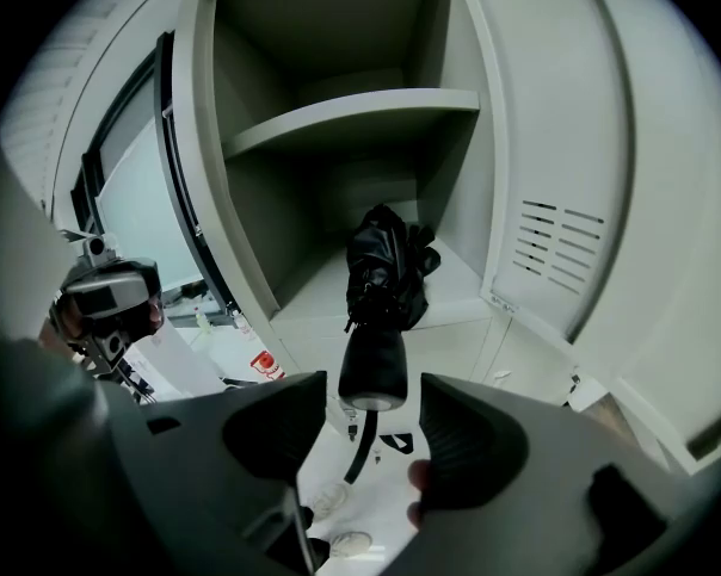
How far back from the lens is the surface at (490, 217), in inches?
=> 6.3 inches
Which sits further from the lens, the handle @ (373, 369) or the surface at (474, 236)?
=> the surface at (474, 236)
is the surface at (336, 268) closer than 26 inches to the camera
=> yes
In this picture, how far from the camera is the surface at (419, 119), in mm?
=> 178 millimetres
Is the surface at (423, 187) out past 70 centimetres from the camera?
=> no
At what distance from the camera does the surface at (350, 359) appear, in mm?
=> 100 millimetres
